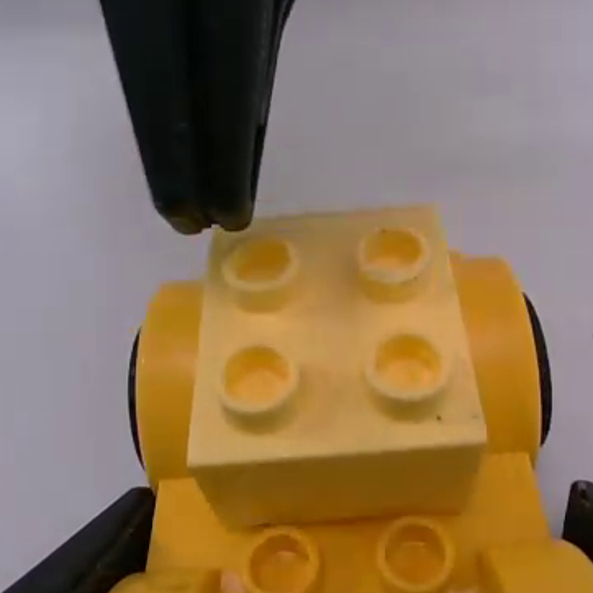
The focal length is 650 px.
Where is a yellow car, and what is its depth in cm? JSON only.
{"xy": [495, 495], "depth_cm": 8.6}
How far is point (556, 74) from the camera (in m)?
0.20
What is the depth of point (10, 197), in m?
0.17
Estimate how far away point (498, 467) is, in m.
0.09
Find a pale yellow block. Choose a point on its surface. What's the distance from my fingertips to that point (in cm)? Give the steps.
Where the fingertips would meet: at (362, 523), depth ≈ 9.5 cm
Pale yellow block: at (334, 452), depth ≈ 7.1 cm
Forward = object depth − fingertip depth = 7.1 − 9.5 = -2.4 cm
Right of the fingertips ≈ -0.3 cm
Down from the fingertips ≈ -1.6 cm
Distance = √(forward² + right² + down²) = √((-2.4)² + (-0.3)² + (-1.6)²) = 2.9 cm
